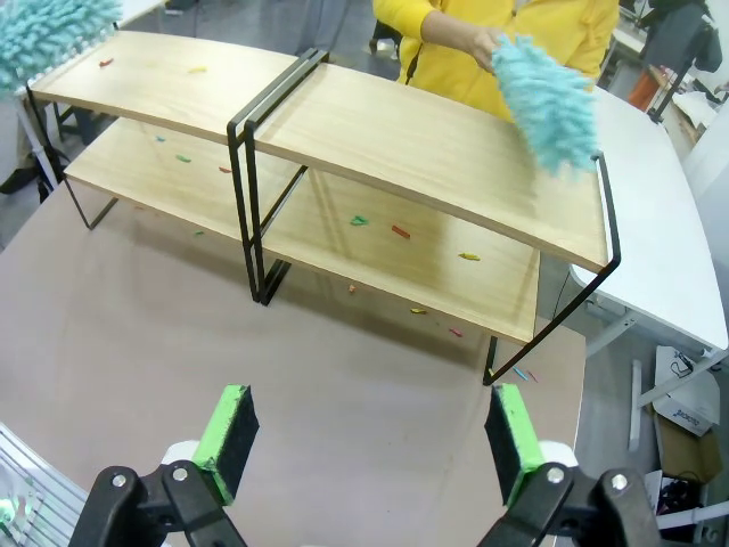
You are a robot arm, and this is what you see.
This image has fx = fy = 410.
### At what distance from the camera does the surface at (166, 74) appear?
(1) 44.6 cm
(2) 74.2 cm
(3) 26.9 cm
1

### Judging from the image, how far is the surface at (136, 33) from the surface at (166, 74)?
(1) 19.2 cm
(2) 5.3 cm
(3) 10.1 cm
1

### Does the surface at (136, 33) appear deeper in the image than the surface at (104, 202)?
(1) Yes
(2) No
2

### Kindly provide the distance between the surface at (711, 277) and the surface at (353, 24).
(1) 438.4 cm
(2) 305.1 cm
2

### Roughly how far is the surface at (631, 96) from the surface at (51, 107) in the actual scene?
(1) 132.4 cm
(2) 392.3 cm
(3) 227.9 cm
2

